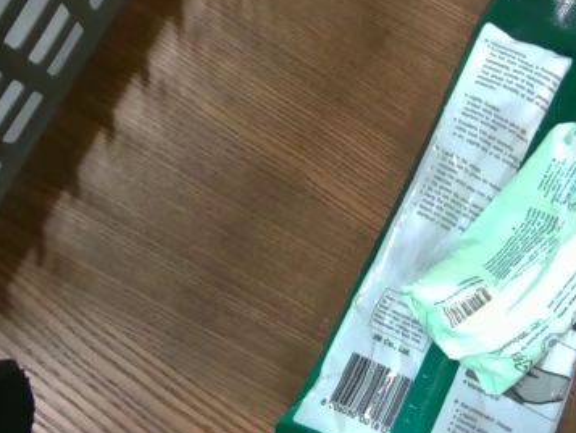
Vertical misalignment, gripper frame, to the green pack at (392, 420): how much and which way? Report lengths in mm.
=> Down 147 millimetres
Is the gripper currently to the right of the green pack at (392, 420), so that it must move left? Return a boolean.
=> False
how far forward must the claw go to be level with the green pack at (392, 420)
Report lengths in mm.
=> ~122 millimetres
